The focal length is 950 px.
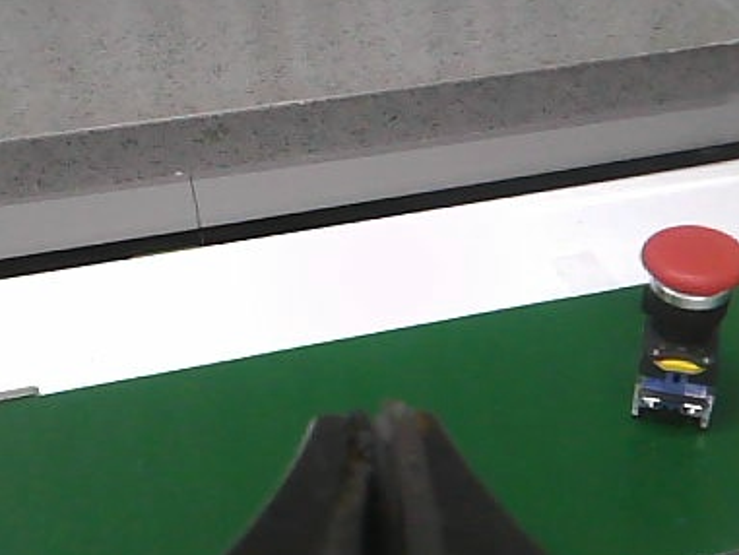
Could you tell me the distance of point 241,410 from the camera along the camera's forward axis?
1.345ft

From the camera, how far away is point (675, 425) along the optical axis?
1.268ft

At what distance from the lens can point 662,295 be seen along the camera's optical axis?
36.2 cm

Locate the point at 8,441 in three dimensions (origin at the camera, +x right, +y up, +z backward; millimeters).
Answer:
(-151, -68, -403)

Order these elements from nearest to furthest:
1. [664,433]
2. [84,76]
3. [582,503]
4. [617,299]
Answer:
[582,503], [664,433], [617,299], [84,76]

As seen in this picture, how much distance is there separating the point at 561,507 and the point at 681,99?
36.6cm

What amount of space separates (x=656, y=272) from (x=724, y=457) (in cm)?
7.9

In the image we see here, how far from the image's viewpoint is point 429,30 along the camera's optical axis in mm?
657

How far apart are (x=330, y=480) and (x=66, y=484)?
31.8cm

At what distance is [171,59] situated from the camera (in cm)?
63.8

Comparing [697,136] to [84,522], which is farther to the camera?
[697,136]

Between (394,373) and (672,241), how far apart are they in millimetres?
131

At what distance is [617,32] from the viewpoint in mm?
637

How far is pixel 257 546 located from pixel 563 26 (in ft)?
2.020

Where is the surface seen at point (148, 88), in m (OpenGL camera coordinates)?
(-0.140, 0.120, -0.605)

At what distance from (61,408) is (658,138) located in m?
0.435

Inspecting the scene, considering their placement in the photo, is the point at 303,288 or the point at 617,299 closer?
the point at 617,299

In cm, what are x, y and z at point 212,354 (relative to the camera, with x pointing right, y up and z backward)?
(-8.9, -4.4, -54.5)

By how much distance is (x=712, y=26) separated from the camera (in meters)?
0.633

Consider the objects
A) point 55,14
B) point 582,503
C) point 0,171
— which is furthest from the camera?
point 55,14

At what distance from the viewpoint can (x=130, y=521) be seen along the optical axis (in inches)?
14.41

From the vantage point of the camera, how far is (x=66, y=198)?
1.948ft

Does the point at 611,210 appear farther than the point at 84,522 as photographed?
Yes
